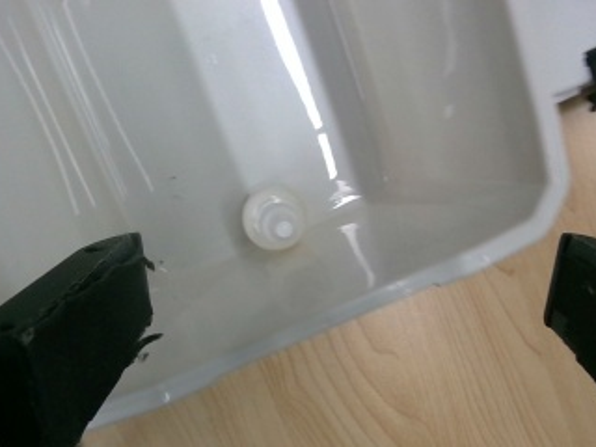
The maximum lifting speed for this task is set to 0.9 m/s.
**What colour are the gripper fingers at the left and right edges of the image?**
Black

**Quick one: depth of the small white round-topped bottle @ (274,220)?**
Approx. 23cm.

**What distance is pixel (326,161) from the camera at?**
Approx. 24cm.

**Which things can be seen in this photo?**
The photo shows a light grey plastic bin, a small whitish round object resting inside it, a wood-grain surface and two dark gripper fingers.

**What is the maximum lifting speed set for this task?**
The maximum lifting speed is set to 0.9 m/s.

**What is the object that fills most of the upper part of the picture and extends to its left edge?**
It is a plastic bin or tray with raised sides.

